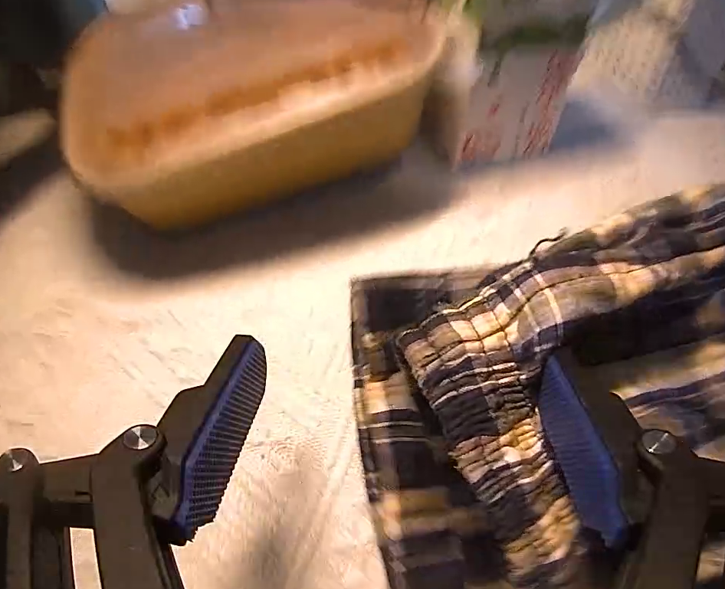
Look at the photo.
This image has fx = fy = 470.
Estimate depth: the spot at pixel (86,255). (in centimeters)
Depth: 19cm.
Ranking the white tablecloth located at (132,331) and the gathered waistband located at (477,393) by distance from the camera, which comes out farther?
Looks like the white tablecloth.
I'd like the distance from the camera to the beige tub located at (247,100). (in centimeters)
Depth: 17cm.
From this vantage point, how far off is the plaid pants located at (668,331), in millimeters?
Close to 141mm.
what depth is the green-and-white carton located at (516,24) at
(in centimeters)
17cm, roughly.
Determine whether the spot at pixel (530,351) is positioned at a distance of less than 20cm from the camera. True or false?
true
